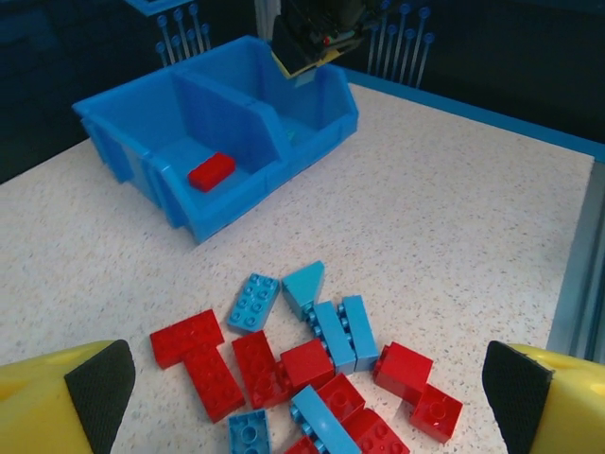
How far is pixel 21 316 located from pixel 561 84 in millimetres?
809

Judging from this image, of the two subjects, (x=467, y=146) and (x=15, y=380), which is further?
(x=467, y=146)

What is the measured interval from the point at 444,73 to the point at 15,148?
0.726m

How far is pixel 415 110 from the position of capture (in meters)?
0.662

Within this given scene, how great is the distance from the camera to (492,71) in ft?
2.082

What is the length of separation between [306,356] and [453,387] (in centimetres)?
13.8

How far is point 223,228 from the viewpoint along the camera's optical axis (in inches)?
18.44

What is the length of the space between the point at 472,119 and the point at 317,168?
1.045ft

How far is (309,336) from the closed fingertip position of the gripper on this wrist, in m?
0.285

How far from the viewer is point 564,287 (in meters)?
0.410

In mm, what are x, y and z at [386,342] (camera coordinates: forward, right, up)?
(363, 83, -115)

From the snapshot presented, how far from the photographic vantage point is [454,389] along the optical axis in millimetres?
331

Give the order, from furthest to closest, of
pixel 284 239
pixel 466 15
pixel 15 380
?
pixel 466 15, pixel 284 239, pixel 15 380

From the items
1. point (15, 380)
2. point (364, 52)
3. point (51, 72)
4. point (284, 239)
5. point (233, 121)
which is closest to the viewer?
point (15, 380)

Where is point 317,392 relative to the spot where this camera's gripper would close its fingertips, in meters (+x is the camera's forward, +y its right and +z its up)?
(0.213, 0.011, -0.104)

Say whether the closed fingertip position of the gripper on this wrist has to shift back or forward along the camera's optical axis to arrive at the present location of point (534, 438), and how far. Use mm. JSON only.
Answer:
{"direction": "back", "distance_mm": 20}

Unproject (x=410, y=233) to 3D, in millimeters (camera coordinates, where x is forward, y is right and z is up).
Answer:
(460, 135, -8)

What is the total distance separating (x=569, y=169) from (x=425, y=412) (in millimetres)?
451

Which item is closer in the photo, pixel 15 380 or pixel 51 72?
pixel 15 380

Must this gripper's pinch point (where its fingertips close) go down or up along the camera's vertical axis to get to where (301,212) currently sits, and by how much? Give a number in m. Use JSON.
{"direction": "up", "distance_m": 0.053}

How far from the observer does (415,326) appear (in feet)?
1.226

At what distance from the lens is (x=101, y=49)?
57.9 cm

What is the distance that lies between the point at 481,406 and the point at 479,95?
557mm

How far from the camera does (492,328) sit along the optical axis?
0.371m

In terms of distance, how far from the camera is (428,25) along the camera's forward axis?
65.1 centimetres

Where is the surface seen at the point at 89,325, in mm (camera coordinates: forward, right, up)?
(378, -221, -103)

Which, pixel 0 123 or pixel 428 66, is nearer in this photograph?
pixel 0 123
